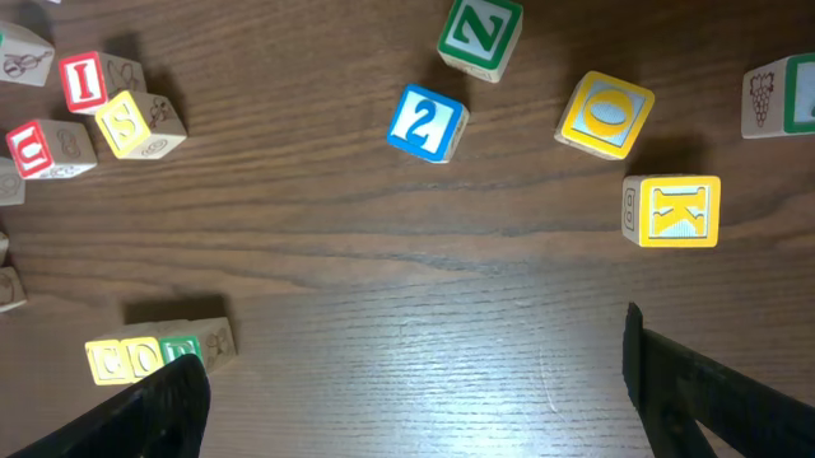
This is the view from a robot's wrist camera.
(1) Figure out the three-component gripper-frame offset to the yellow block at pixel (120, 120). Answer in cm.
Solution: 16.4 centimeters to the left, 2.9 centimeters up and 16.7 centimeters forward
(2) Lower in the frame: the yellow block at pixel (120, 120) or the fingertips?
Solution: the fingertips
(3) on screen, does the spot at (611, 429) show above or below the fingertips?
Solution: below
